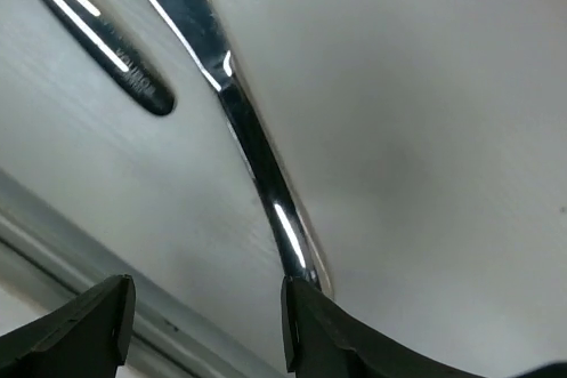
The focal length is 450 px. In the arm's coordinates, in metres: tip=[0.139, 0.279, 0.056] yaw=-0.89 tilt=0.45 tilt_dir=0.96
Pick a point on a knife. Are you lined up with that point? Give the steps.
Knife: at (92, 30)
Spot straight below the gripper: (225, 231)
Error right in the picture ≈ -0.046 m
Error up in the picture ≈ 0.078 m
Picture right, in the arm's axes = (cos(yaw), sin(yaw)) = (cos(-0.89), sin(-0.89)) = (0.629, -0.777)
Picture up, in the arm's axes = (-sin(yaw), cos(yaw)) = (0.777, 0.629)
Move = error right * picture right + error up * picture up = -0.046 * (0.629, -0.777) + 0.078 * (0.777, 0.629) = (0.032, 0.085) m
New position = tip + move = (0.139, 0.279) + (0.032, 0.085) = (0.171, 0.364) m
Distance to move = sqrt(0.032^2 + 0.085^2) = 0.091 m
Lined up (within 0.02 m)? 0.091 >= 0.02, so no
